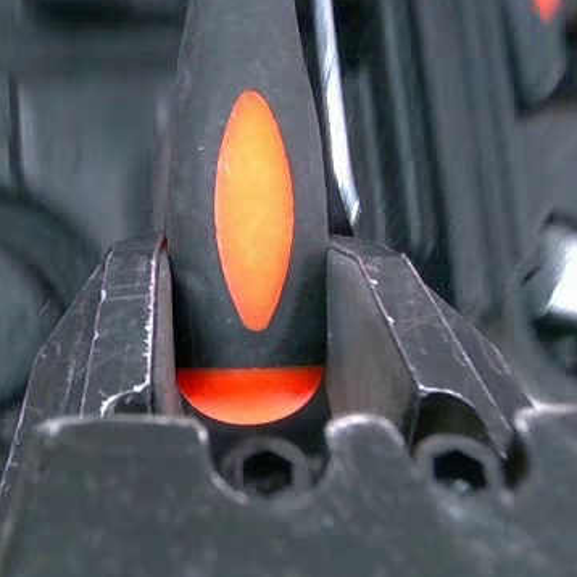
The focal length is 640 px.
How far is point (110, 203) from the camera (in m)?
0.127
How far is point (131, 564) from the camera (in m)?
0.038
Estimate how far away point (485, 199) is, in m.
0.137
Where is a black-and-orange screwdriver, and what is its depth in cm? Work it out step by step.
Position in the image: (245, 213)
Opposite edges: (173, 138), (319, 138)
Size in the image = 319 - 173 = 146 px
Physical size ≈ 2.1 cm
Depth = focal length × physical size / size in the image = 640 × 2.1 / 146 = 9.2 cm
